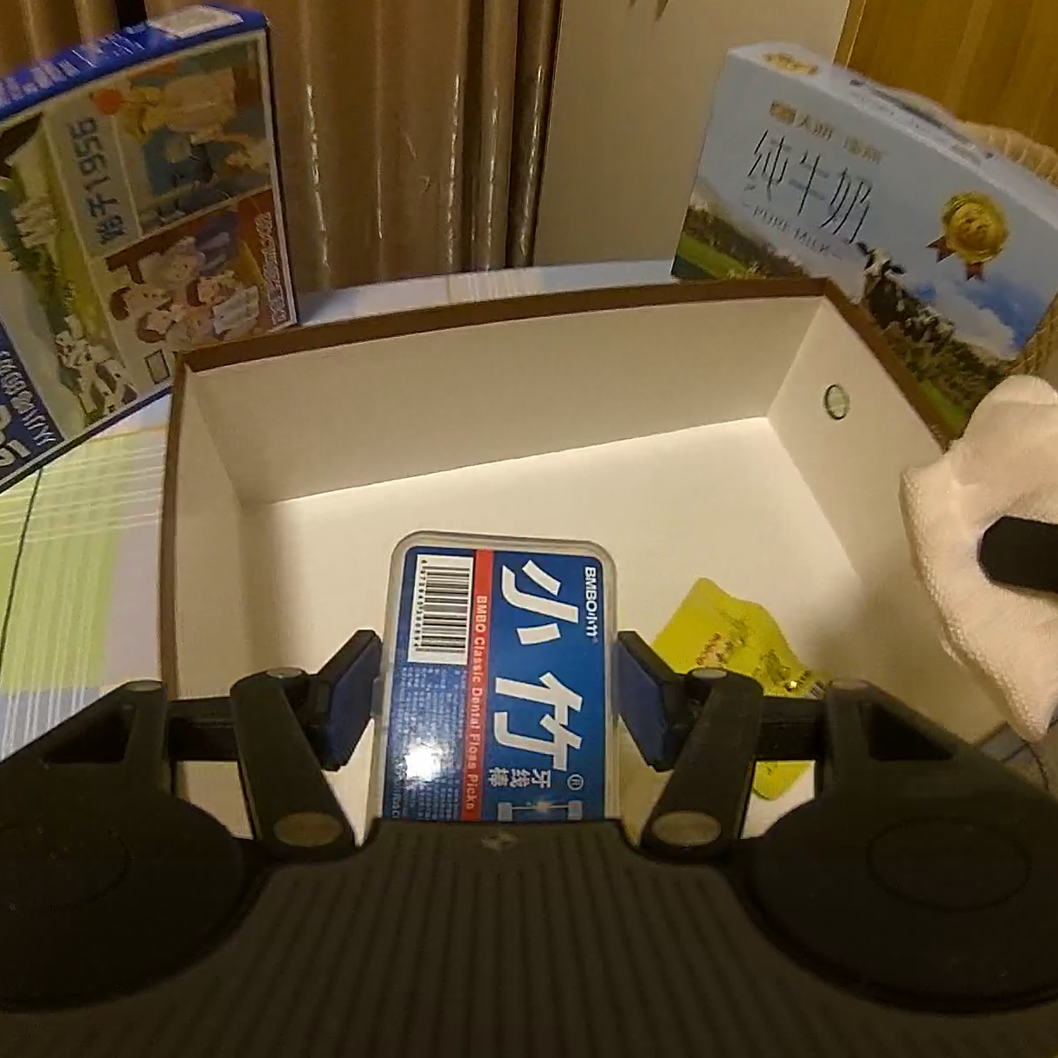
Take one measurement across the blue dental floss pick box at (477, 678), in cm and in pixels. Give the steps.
Actual size ≈ 4.9 cm
Opposite edges: (384, 674), (608, 685)
Size in the image = √((608 − 384)² + (685 − 674)²) = 224 px
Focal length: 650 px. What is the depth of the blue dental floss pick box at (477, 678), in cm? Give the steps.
Distance = focal length × actual size / size in the image = 650 × 4.9 / 224 = 14.2 cm
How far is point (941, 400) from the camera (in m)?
0.39
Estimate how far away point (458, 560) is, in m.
0.15
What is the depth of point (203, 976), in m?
0.04
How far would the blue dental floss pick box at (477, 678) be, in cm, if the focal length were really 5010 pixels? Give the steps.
Distance = focal length × actual size / size in the image = 5010 × 4.9 / 224 = 109.6 cm
